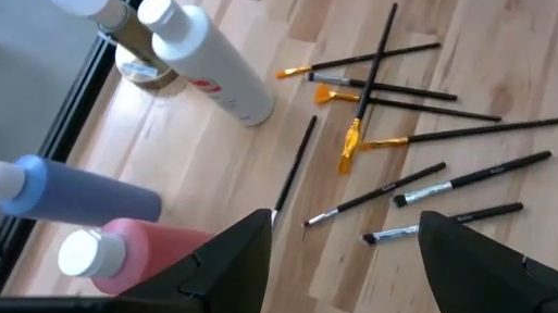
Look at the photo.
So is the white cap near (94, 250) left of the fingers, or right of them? Left
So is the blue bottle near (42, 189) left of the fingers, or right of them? Left
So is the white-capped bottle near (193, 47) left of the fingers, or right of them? Left
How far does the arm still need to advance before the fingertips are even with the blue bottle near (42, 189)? 14.8 centimeters
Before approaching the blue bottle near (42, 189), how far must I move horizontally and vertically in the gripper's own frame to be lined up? Left 21.6 centimeters, down 4.9 centimeters
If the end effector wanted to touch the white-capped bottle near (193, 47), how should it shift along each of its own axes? Left 9.9 centimeters, up 5.3 centimeters, forward 17.8 centimeters
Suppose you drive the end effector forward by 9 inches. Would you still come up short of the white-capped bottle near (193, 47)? Nope
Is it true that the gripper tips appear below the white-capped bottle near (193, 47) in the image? Yep
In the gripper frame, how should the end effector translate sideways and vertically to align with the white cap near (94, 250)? Left 13.5 centimeters, down 5.6 centimeters
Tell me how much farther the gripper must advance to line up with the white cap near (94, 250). 7.5 centimeters
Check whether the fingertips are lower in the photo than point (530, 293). Nope
